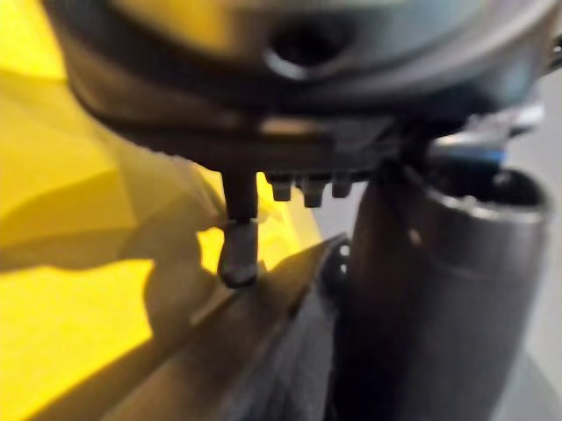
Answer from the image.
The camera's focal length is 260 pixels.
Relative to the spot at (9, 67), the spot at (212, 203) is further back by 6.5 cm.
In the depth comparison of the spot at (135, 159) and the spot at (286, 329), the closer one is the spot at (286, 329).
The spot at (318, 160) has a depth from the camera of 6.3 cm.
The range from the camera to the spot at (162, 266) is 9.3 cm.
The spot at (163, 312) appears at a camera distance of 8.8 cm.
